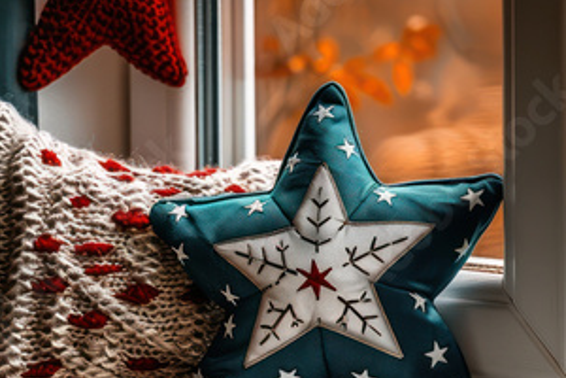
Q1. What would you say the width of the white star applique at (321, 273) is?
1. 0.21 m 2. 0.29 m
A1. 1. 0.21 m

